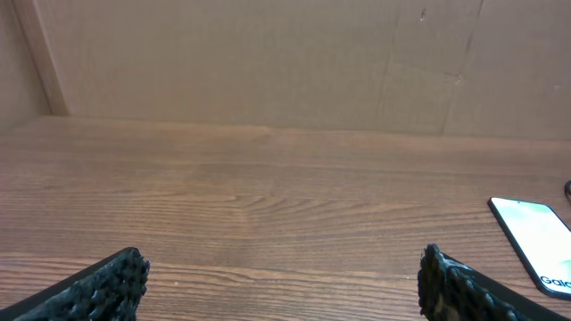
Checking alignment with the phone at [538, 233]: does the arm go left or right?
Right
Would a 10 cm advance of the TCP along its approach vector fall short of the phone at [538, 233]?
Yes
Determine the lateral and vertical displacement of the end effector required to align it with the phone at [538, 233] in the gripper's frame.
Right 30.8 cm and down 16.1 cm
